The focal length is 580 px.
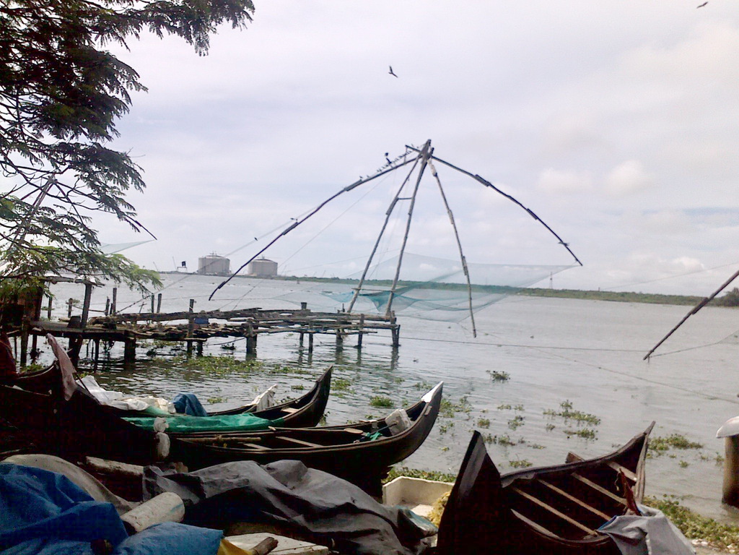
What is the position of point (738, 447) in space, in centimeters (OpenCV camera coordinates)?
(467, 215, 736)

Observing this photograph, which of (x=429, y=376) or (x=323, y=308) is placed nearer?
(x=429, y=376)

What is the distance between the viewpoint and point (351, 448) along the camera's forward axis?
618 centimetres

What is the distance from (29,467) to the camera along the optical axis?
325 cm

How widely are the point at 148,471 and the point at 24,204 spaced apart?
11.0 feet

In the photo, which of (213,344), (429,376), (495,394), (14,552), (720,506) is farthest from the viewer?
(213,344)

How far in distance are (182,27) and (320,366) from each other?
52.2ft

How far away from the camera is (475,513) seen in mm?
4047

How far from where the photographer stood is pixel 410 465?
8.69 meters

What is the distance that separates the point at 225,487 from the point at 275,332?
1734 centimetres

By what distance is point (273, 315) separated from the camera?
23094mm

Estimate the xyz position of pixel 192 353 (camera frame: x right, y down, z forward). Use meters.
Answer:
(-6.07, 2.58, 19.92)

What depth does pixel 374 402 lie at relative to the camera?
13.5 metres

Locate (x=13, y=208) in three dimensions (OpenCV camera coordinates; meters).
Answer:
(-3.76, -0.73, 6.14)

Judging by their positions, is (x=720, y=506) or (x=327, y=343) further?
(x=327, y=343)

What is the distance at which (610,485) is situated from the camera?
18.6ft

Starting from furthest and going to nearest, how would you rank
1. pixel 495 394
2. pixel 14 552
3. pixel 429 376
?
1. pixel 429 376
2. pixel 495 394
3. pixel 14 552

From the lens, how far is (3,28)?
13.8 feet

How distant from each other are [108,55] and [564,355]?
27.6 metres

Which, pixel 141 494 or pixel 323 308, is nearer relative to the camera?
pixel 141 494

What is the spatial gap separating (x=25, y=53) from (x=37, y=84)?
274 millimetres

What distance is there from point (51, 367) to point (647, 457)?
9.47 m

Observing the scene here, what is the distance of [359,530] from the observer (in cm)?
416
